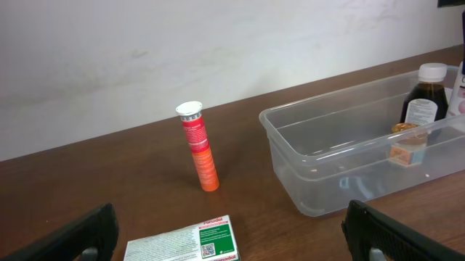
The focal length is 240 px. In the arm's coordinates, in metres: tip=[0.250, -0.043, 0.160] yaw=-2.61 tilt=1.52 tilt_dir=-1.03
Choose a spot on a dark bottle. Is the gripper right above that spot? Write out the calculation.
Dark bottle: pixel (425, 102)
Where the gripper would land: below the image
Offset right in the image ≈ 0.272 m
Offset up in the image ≈ 0.260 m
Image right, in the arm's axes = (cos(yaw), sin(yaw)) = (cos(-2.61), sin(-2.61)) = (-0.862, -0.507)
Image up, in the arm's axes = (-sin(yaw), cos(yaw)) = (0.507, -0.862)
Move = offset right × image right + offset up × image up = 0.272 × (-0.862, -0.507) + 0.260 × (0.507, -0.862) = (-0.103, -0.362) m
Target = tip + move = (0.250, -0.043) + (-0.103, -0.362) = (0.147, -0.405) m
Length of the move = √((-0.103)² + (-0.362)²) = 0.376 m
Lined up (within 0.02 m)? 0.376 ≥ 0.02, so no
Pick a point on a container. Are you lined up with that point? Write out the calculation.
Container: pixel (331, 138)
Where the gripper would land: below the image
Offset right in the image ≈ 0.138 m
Offset up in the image ≈ 0.264 m
Image right, in the arm's axes = (cos(yaw), sin(yaw)) = (cos(-2.61), sin(-2.61)) = (-0.862, -0.507)
Image up, in the arm's axes = (-sin(yaw), cos(yaw)) = (0.507, -0.862)
Move = offset right × image right + offset up × image up = 0.138 × (-0.862, -0.507) + 0.264 × (0.507, -0.862) = (0.015, -0.298) m
Target = tip + move = (0.250, -0.043) + (0.015, -0.298) = (0.265, -0.341) m
Length of the move = √(0.015² + (-0.298)²) = 0.298 m
Lined up (within 0.02 m)? 0.298 ≥ 0.02, so no
